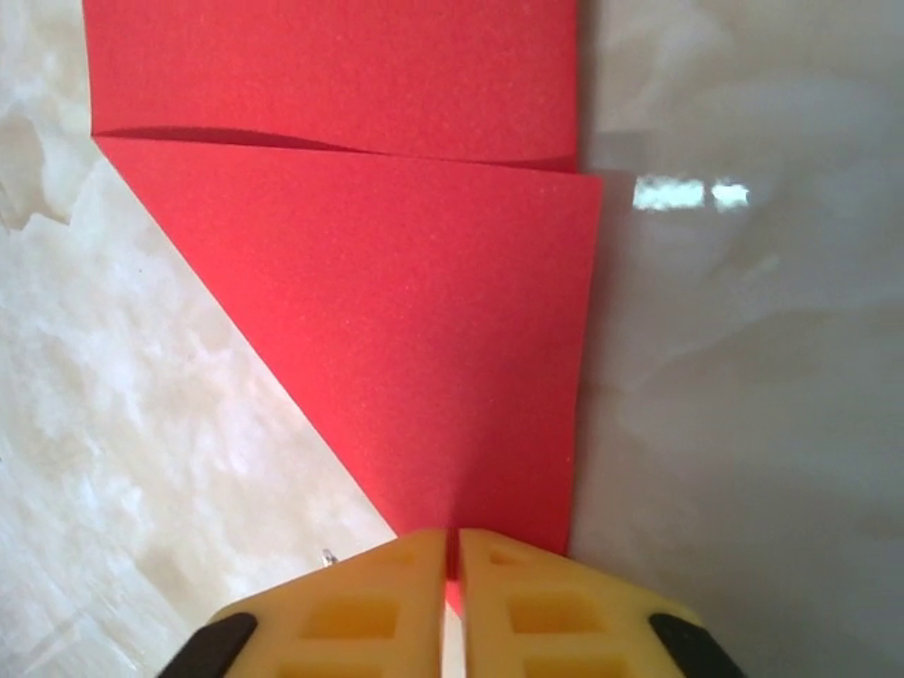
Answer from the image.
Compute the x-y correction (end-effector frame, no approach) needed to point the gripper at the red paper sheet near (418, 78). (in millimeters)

Correction is 5 mm to the left and 72 mm up.

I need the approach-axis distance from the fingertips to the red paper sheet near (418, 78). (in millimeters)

8 mm more.

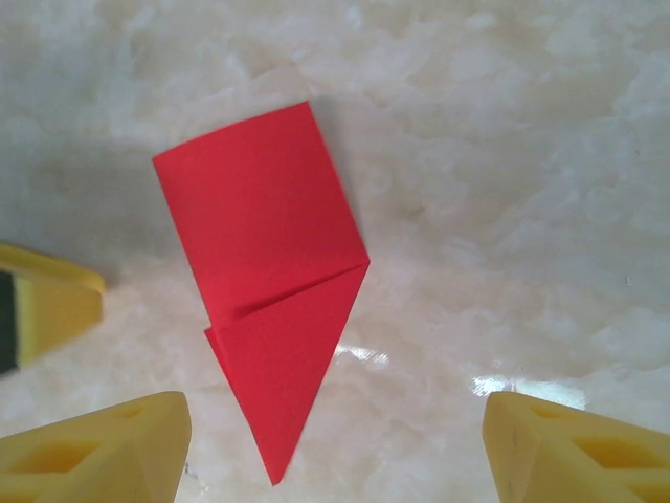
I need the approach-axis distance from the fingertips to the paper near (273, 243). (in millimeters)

144 mm more.

